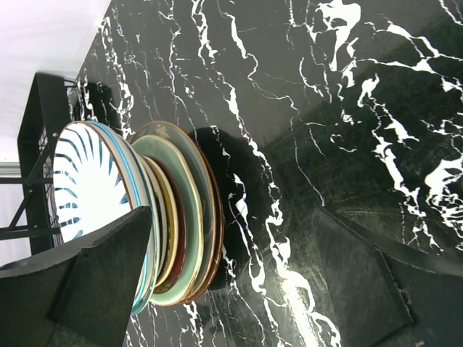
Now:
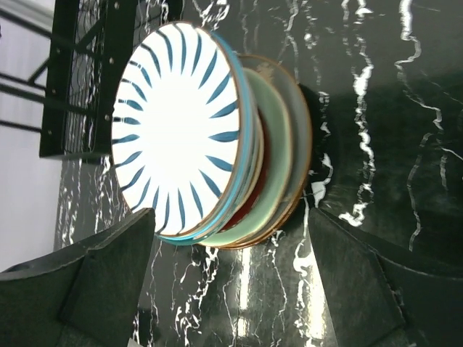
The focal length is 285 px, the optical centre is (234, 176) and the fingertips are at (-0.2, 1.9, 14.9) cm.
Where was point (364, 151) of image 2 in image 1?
[258, 156]
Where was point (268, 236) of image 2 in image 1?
[219, 270]
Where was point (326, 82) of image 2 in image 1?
[211, 116]
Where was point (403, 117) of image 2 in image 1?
[271, 115]
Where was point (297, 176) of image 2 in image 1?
[209, 204]
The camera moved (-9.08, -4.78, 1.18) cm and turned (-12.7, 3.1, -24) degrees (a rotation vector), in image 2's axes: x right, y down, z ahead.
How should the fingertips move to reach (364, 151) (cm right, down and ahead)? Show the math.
In image 1: (258, 156)
Lens distortion: small
With the camera's turn undone = (258, 156) rotated by (12.7, -3.1, 24) degrees = (263, 101)
Disparity in x = 263 - 364 = -101 px
Pixels from centre = 263 - 234 = 29 px
Depth = (focal length × move right - pixels from centre × move ahead) / disparity = (285 × (-9.08) - 29 × 1.18) / (-101) = (-2587.8 - 34.22) / (-101) = -2622.02 / (-101) = 26.0 cm
Right of the camera = (x - centre x) × depth / focal length = (364 - 234) × 26.0 / 285 = 11.9 cm
Down from the camera = (y - centre y) × depth / focal length = (151 - 176) × 26.0 / 285 = -2.3 cm
From the fingertips = (right, down, depth) - fingertips = (11.9, -2.3, 26.0) - (-0.2, 1.9, 14.9) = (12.1, -4.2, 11.1) cm
If I closed now, would that point be between the fingertips? no
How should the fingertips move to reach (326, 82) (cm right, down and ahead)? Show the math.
In image 1: (211, 116)
Lens distortion: small
With the camera's turn undone = (211, 116) rotated by (12.7, -3.1, 24) degrees = (236, 39)
Disparity in x = 236 - 326 = -90 px
Pixels from centre = 236 - 234 = 2 px
Depth = (focal length × move right - pixels from centre × move ahead) / disparity = (285 × (-9.08) - 2 × 1.18) / (-90) = (-2587.8 - 2.36) / (-90) = -2590.16 / (-90) = 28.8 cm
Right of the camera = (x - centre x) × depth / focal length = (326 - 234) × 28.8 / 285 = 9.3 cm
Down from the camera = (y - centre y) × depth / focal length = (82 - 176) × 28.8 / 285 = -9.5 cm
From the fingertips = (right, down, depth) - fingertips = (9.3, -9.5, 28.8) - (-0.2, 1.9, 14.9) = (9.5, -11.4, 13.9) cm
If I closed now, would that point be between the fingertips? no
